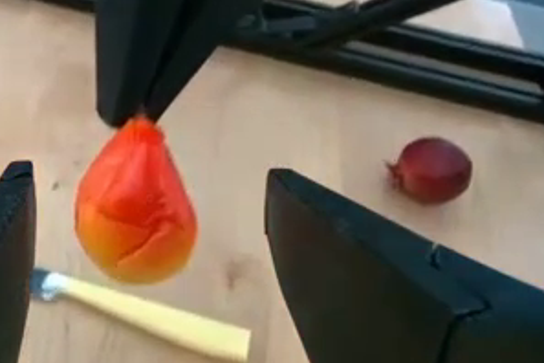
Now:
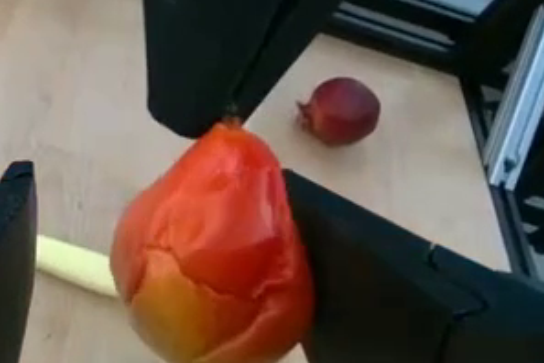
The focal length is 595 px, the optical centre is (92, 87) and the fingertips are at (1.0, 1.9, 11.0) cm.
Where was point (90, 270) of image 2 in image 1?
[208, 338]
